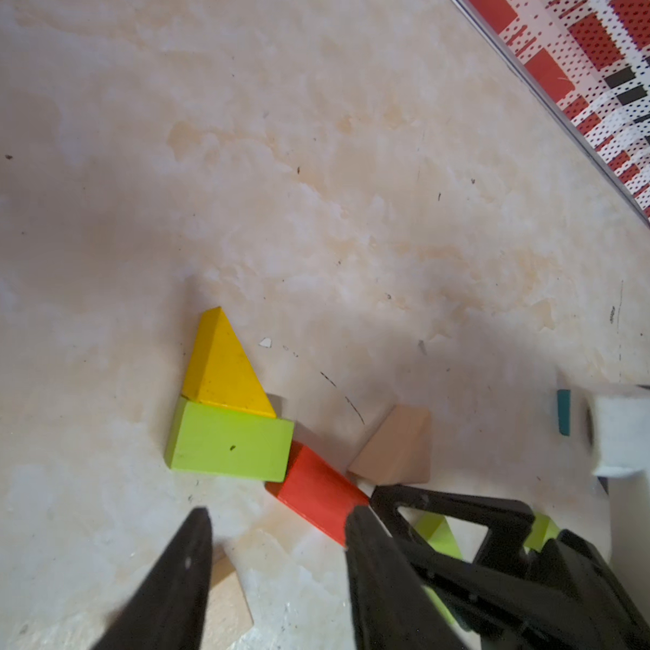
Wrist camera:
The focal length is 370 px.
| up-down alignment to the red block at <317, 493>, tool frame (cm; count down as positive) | 7.7 |
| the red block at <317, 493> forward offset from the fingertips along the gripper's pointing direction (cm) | 7.4 |
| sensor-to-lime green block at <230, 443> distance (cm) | 17.8 |
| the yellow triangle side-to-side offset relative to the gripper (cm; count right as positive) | -2.4 |
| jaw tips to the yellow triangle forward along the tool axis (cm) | 7.2 |
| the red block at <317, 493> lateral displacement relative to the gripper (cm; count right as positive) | 2.2 |
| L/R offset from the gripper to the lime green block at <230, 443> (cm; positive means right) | -2.3 |
